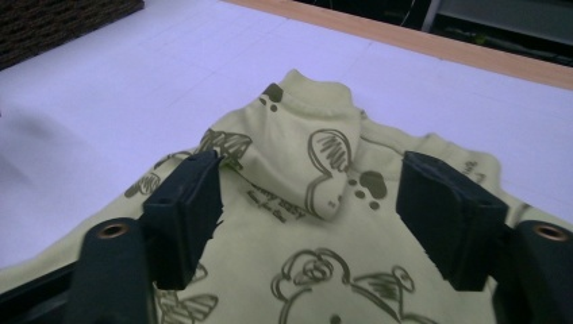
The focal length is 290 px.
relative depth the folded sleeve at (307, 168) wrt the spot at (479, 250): 131 mm
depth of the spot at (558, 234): 62 mm
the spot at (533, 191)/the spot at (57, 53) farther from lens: The spot at (57, 53)
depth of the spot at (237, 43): 350 mm
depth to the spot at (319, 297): 158 mm
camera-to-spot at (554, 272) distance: 52 mm
